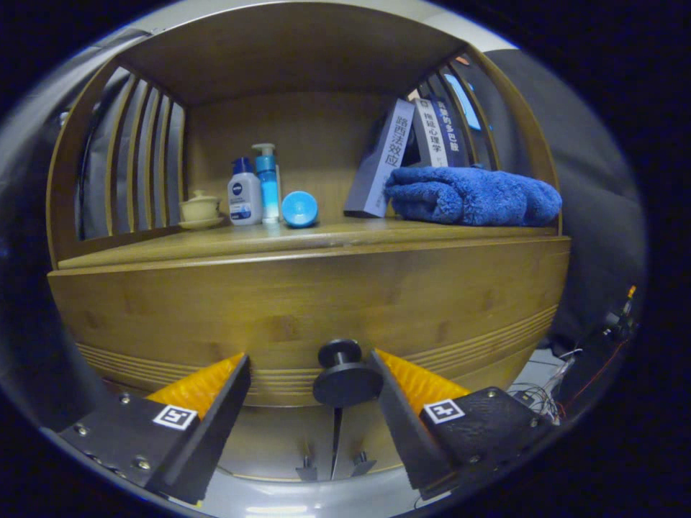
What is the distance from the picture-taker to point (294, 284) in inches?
4.84

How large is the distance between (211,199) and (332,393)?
15.03 inches

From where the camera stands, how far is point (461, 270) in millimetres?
143

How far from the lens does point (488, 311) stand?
0.158 m

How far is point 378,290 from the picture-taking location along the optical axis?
5.25 inches

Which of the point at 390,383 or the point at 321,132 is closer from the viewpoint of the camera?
the point at 390,383

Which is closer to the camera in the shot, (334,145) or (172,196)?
(172,196)

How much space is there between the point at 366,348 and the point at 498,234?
14.4 centimetres

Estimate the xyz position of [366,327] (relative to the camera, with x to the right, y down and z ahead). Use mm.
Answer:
(13, 47, 137)

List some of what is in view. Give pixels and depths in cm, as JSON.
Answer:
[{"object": "blue towel", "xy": [472, 196], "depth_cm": 15.5}]

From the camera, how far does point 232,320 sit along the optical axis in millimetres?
120

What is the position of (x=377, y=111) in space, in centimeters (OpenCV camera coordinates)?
(9.4, -40.6, 45.7)

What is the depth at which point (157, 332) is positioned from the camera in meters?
0.112

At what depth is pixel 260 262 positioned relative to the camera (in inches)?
4.61

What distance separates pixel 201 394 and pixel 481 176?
24.9 cm

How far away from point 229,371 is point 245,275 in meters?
0.064

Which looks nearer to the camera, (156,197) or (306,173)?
(156,197)

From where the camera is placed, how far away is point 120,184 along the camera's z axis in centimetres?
19.1
